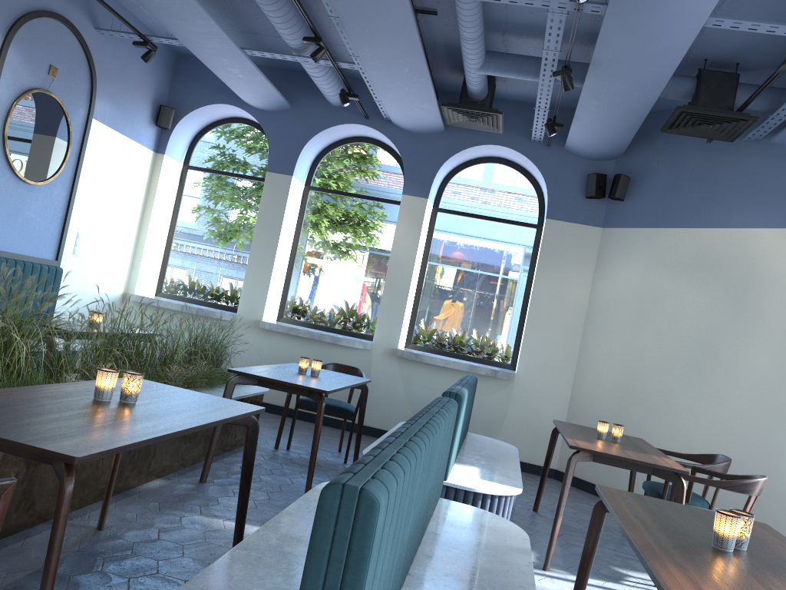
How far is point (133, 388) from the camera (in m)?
2.651
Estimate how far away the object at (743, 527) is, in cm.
229.8
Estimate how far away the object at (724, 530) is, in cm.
223.8
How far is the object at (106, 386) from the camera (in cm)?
263.0
